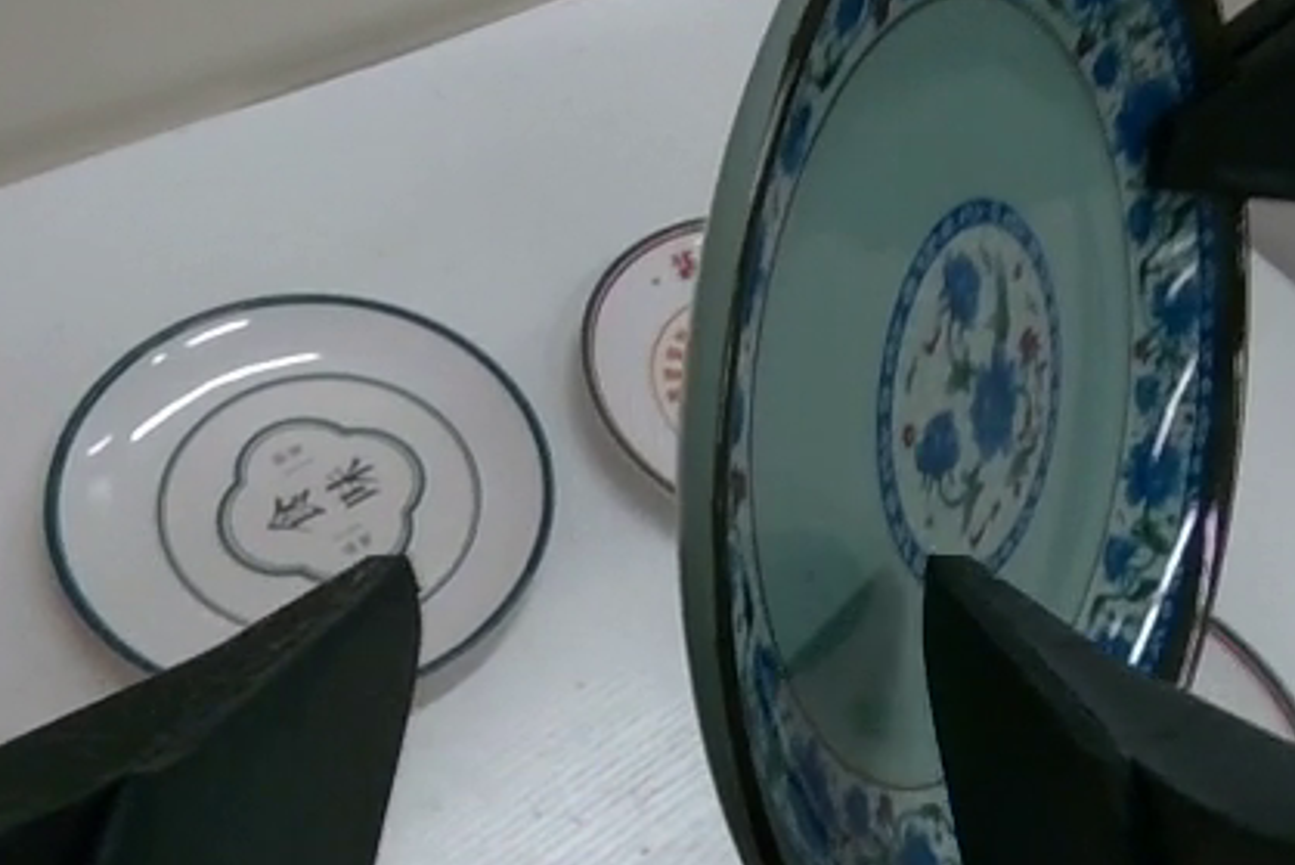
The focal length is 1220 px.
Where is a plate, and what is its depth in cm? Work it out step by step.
Position in the image: (283, 438)
Edges: (51, 482), (549, 482)
Size in the image = 549 − 51 = 498 px
Physical size ≈ 17.8 cm
Distance from the camera = focal length × physical size / size in the image = 1220 × 17.8 / 498 = 43.6 cm
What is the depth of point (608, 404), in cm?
50.5
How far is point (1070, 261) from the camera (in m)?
0.180
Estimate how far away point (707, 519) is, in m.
0.099
